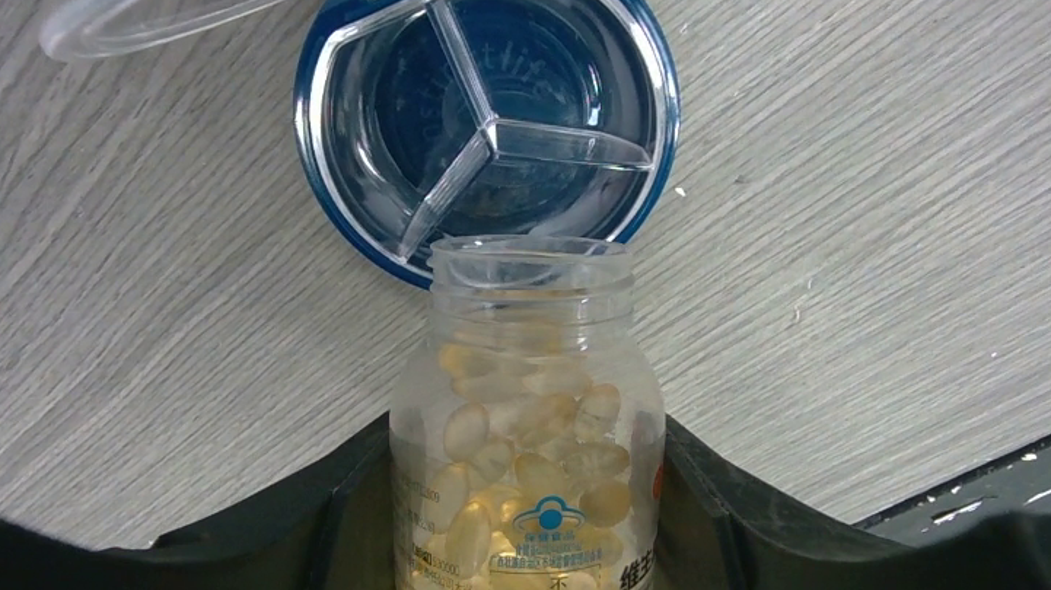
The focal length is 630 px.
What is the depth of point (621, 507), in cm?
10.1
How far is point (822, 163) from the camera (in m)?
0.15
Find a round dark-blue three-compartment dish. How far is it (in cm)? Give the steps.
Position in the image: (306, 146)
Edge pixels: (296, 137), (678, 137)
Size in pixels = 678 - 296 = 382 px
True size ≈ 7.4 cm
Distance = focal length · true size / size in pixels = 630 · 7.4 / 382 = 12.2 cm
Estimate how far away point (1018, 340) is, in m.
0.19
